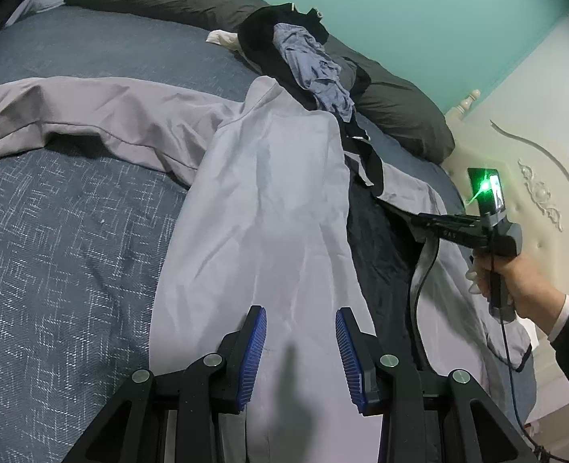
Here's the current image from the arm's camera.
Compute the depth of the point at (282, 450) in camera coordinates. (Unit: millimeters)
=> 104 mm
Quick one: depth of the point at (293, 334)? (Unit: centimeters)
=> 15.9 cm
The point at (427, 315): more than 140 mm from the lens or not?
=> yep
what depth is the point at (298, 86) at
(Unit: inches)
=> 18.6 in
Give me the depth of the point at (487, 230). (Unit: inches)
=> 8.8 in
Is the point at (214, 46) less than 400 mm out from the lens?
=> nope
